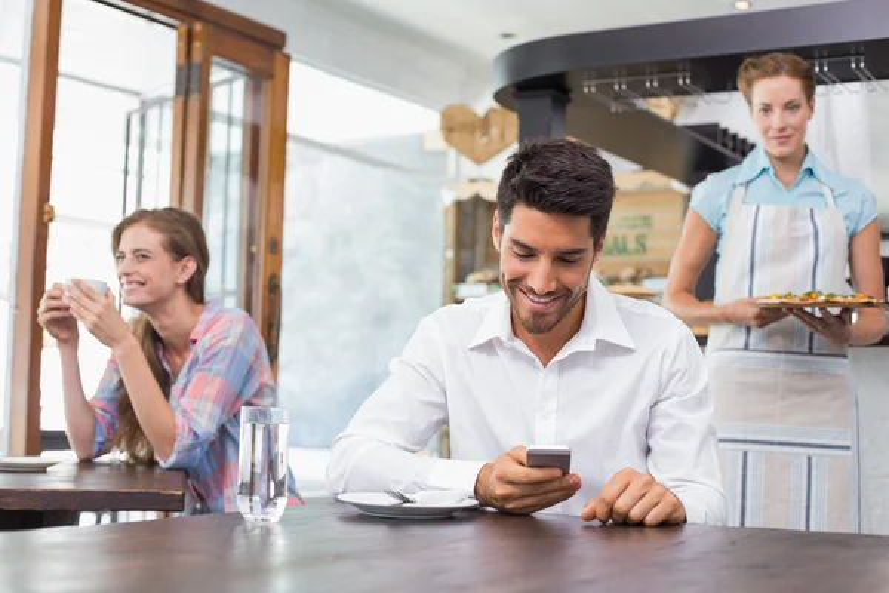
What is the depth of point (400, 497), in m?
1.689
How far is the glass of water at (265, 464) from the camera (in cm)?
158.9
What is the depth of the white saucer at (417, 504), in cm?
164.6
